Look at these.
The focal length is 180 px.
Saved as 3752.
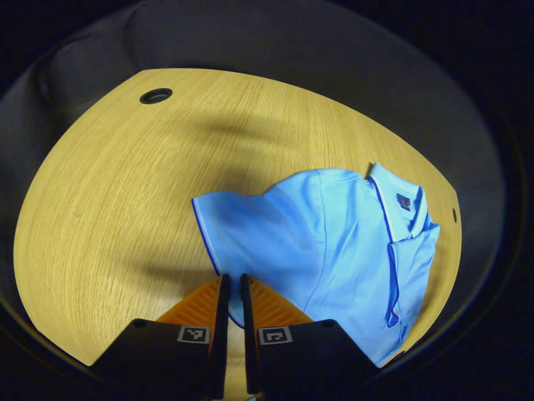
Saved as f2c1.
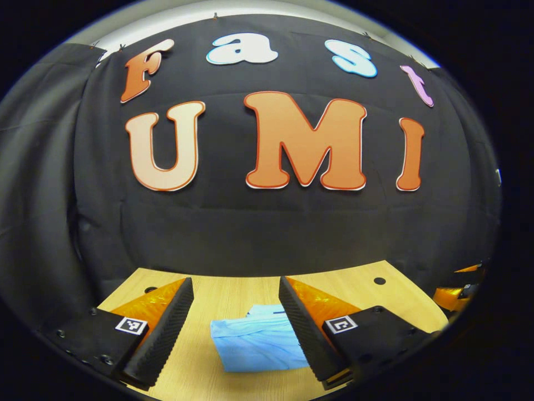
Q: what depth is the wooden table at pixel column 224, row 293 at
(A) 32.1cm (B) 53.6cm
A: B
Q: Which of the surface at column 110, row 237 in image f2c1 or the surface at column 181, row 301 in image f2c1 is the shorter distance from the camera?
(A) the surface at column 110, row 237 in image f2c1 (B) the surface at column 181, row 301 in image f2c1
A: B
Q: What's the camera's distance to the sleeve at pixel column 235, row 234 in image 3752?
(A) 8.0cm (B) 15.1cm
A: B
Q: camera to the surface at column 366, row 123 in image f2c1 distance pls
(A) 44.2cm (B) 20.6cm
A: A
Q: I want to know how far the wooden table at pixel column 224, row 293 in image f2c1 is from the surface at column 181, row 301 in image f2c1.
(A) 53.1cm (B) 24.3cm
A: A
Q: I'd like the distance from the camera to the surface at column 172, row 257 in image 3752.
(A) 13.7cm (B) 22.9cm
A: A
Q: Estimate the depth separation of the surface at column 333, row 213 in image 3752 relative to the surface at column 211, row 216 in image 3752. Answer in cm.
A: 3.3cm.
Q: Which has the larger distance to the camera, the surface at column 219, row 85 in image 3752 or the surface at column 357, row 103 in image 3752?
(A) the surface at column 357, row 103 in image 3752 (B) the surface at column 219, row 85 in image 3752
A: A
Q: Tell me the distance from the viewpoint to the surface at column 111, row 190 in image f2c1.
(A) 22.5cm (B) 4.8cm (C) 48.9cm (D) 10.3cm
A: C
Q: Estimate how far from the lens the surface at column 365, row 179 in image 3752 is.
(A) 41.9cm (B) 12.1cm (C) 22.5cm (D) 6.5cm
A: C
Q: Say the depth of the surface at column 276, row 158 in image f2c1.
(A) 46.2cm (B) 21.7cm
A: A
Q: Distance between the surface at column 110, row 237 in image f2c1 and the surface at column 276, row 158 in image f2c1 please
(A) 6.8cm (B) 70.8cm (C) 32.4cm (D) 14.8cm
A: B
